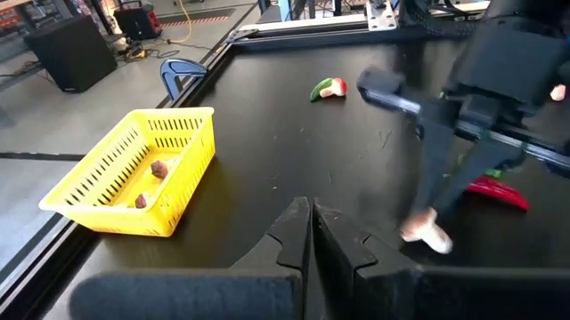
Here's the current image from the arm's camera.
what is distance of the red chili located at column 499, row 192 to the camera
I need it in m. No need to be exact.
About 0.23 metres.
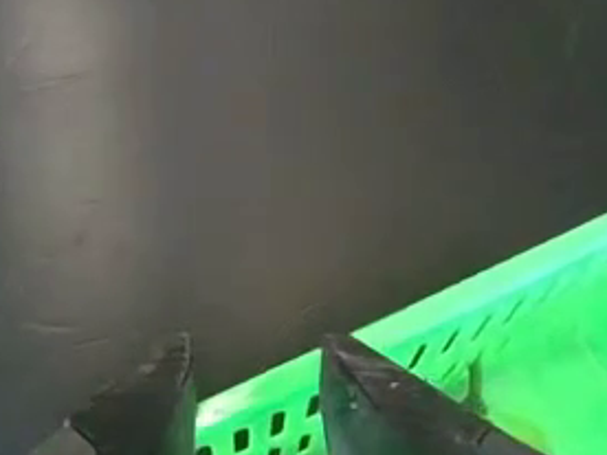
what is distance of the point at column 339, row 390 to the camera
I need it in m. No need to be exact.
About 0.10 metres.
